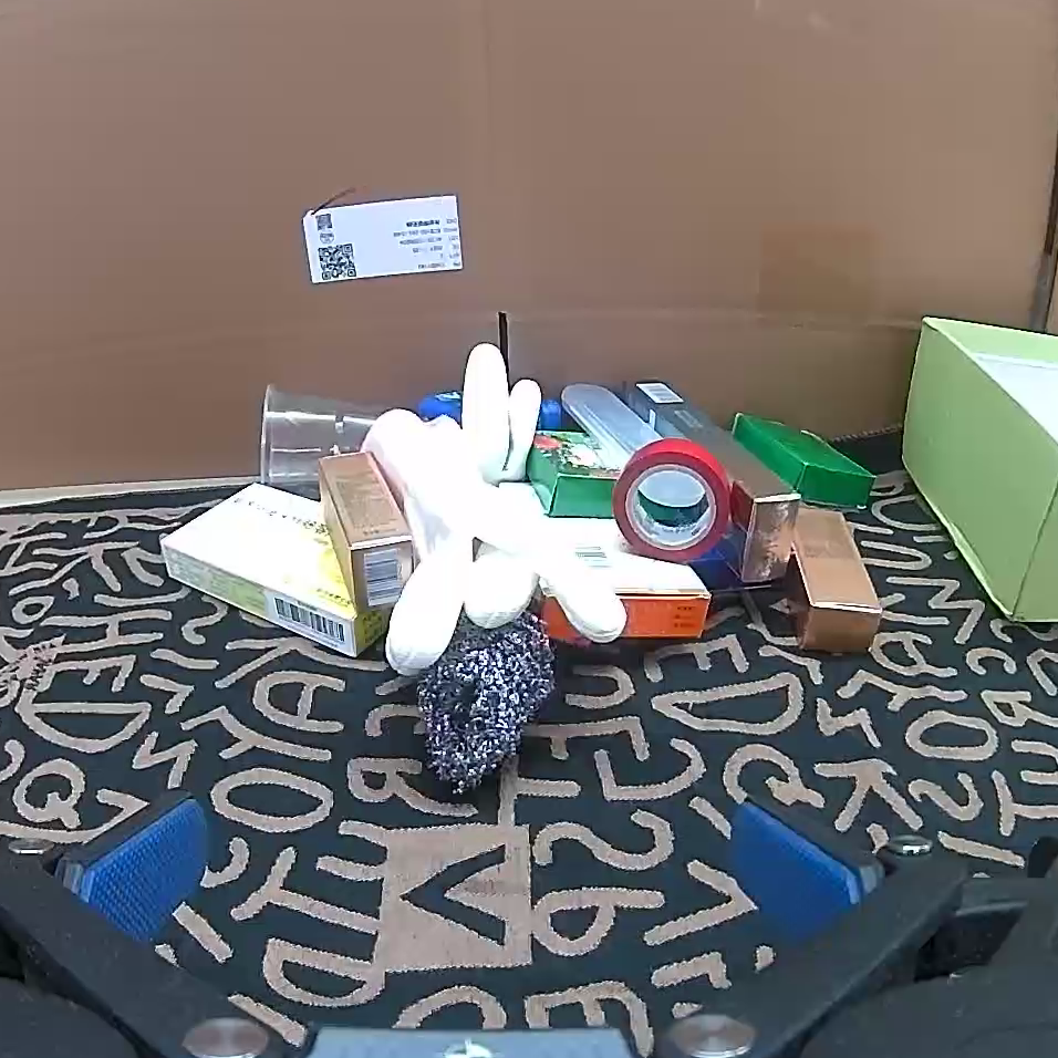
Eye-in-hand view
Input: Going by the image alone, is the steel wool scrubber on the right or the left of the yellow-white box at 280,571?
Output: Right.
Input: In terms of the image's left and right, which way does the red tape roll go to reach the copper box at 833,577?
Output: Right.
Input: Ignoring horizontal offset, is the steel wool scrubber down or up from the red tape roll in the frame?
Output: Down.
